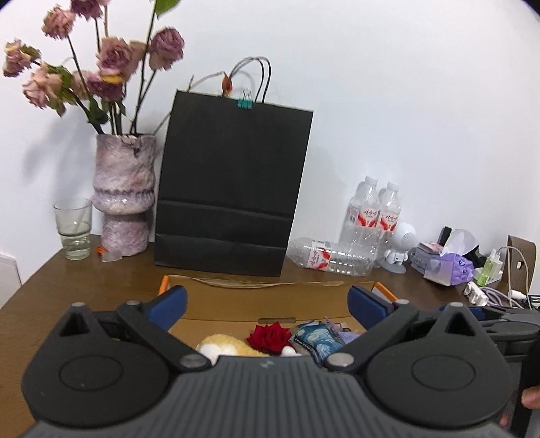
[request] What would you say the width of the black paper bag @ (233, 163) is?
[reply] 25.4 cm
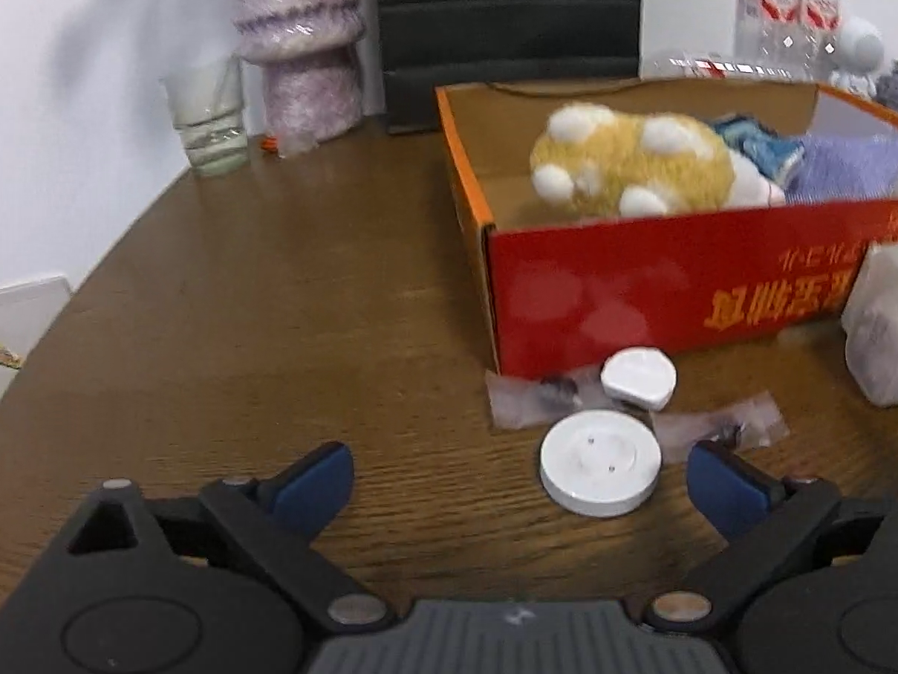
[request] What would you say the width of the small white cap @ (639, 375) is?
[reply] 2.8 cm
